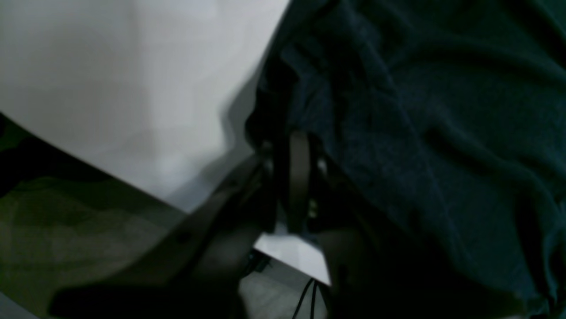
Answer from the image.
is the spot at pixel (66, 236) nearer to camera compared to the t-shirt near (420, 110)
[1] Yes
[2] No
[2] No
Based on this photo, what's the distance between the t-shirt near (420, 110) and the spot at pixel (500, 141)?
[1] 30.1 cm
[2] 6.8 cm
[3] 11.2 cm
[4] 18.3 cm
[2] 6.8 cm
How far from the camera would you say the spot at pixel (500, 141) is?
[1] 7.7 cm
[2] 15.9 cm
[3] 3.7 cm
[2] 15.9 cm
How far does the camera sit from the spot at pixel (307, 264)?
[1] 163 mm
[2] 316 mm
[1] 163 mm
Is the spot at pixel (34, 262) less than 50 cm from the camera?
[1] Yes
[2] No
[2] No
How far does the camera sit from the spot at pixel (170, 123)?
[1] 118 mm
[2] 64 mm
[1] 118 mm
